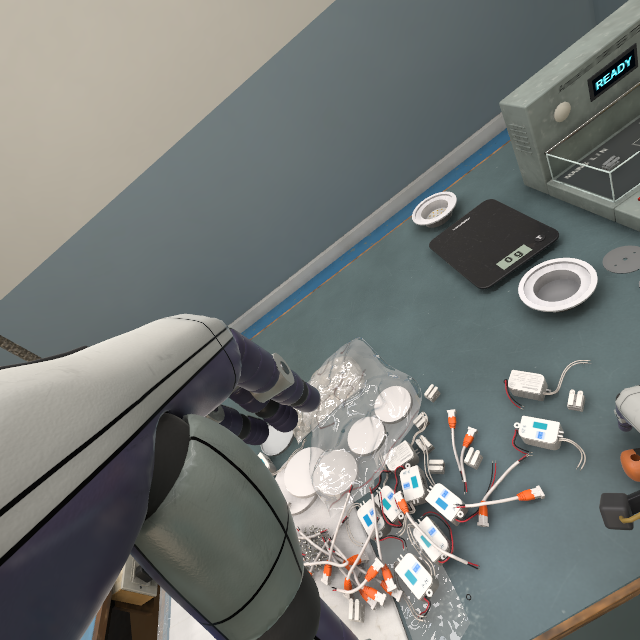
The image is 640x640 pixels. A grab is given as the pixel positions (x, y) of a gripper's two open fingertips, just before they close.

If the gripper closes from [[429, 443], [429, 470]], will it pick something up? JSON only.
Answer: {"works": false, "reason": "finger_hits_object"}

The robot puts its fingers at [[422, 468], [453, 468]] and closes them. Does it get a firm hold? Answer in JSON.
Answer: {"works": false, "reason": "blocked"}

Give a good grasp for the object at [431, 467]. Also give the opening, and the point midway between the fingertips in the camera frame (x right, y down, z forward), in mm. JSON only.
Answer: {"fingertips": [[437, 455], [438, 481]], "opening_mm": 38, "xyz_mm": [175, 221, 585]}

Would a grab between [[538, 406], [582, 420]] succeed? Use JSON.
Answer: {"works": false, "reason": "misses"}

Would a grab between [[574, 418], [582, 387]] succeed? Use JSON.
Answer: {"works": true}

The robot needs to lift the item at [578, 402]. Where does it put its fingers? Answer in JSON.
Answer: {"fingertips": [[554, 396], [601, 408]]}

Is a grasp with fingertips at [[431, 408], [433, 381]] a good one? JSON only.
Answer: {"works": true}

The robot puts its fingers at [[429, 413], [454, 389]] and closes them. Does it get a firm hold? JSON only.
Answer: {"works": false, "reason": "misses"}

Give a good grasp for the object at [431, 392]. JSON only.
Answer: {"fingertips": [[424, 404], [440, 384]]}

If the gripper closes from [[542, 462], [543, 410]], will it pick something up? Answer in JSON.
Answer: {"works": true}

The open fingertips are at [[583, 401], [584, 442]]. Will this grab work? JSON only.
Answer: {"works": false, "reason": "misses"}

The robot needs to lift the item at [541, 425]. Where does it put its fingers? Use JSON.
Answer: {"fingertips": [[542, 456], [543, 415]]}

